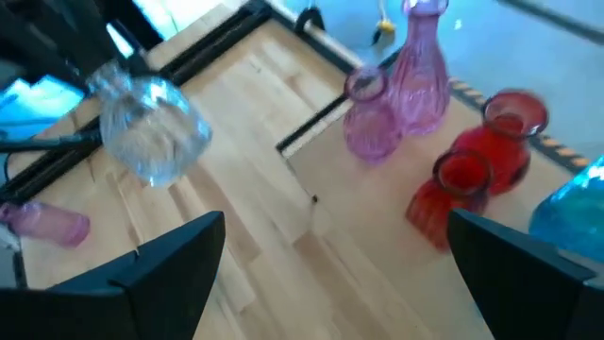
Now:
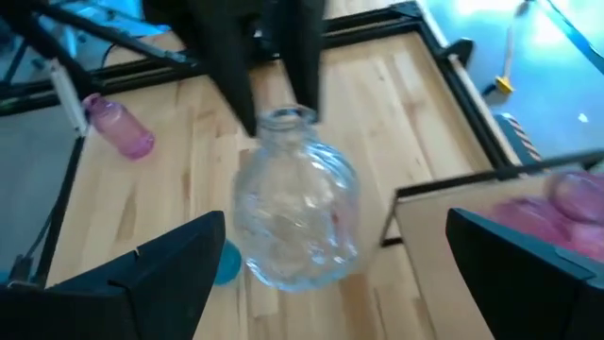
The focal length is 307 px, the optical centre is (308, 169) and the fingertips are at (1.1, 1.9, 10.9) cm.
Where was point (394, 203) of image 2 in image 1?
[284, 160]
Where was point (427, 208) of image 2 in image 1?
[314, 148]
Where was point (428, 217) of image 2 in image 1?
[320, 157]
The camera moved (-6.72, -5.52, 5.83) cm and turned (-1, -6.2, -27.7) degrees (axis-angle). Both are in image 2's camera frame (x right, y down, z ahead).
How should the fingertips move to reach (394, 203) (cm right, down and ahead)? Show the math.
Same point in image 1: (284, 160)
Lens distortion: small
With the camera's turn undone = (284, 160) rotated by (1, 6.2, 27.7) degrees = (324, 153)
Disparity in x = 324 - 394 = -70 px
Pixels from centre = 324 - 308 = 16 px
Depth = (focal length · move right - pixels from centre · move ahead) / disparity = (307 · (-6.72) - 16 · 5.83) / (-70) = (-2063.04 - 93.28) / (-70) = -2156.32 / (-70) = 30.8 cm
Right of the camera = (x - centre x) · depth / focal length = (394 - 308) · 30.8 / 307 = 8.6 cm
Down from the camera = (y - centre y) · depth / focal length = (203 - 169) · 30.8 / 307 = 3.4 cm
From the fingertips = (right, down, depth) - fingertips = (8.6, 3.4, 30.8) - (1.1, 1.9, 10.9) = (7.5, 1.5, 19.9) cm
Between the fingers? no
